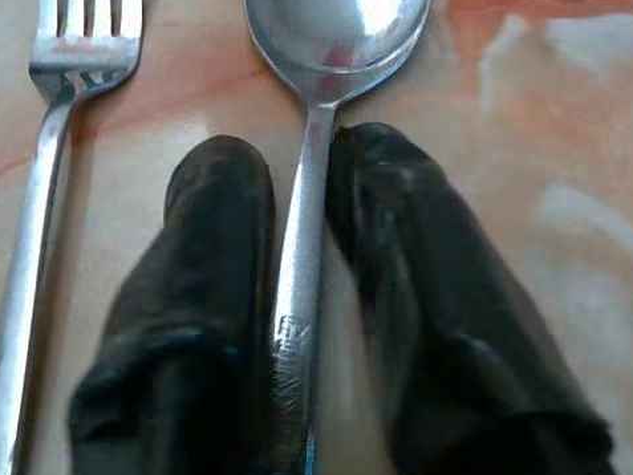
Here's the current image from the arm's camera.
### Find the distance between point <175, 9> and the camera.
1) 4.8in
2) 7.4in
1

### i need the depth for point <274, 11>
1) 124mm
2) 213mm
1

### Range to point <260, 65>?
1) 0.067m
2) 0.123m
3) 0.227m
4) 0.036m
2

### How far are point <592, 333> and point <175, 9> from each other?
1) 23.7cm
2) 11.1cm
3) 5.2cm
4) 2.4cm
2

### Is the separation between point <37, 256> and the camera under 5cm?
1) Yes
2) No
2

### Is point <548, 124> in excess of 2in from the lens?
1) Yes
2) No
1

